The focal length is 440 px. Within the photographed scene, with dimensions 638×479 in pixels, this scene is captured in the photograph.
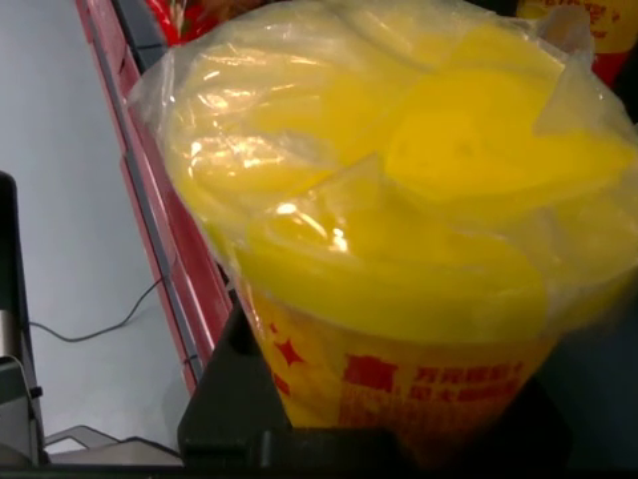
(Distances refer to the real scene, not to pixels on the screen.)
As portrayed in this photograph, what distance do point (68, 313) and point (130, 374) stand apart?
0.830 feet

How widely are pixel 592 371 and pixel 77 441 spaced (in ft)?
3.607

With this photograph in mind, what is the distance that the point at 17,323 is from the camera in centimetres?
52.0

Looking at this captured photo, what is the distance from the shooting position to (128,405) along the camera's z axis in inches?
41.43

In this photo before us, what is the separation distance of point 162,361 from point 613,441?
1047 millimetres

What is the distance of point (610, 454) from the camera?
0.252 metres

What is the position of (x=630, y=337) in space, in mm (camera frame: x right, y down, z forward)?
(214, 67, 303)

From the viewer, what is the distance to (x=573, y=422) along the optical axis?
0.268 metres

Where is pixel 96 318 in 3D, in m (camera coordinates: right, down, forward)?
(-0.597, 0.212, 1.152)

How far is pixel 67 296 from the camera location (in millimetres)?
1179

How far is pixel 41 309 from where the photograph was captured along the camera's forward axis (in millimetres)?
1160

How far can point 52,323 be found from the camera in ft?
3.737

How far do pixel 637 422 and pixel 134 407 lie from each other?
1.058m

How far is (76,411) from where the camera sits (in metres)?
1.044

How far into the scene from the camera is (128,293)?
3.905 ft

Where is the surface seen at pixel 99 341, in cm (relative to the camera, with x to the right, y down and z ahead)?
(-58.1, 26.8, 113.4)

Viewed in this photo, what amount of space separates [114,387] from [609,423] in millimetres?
1093
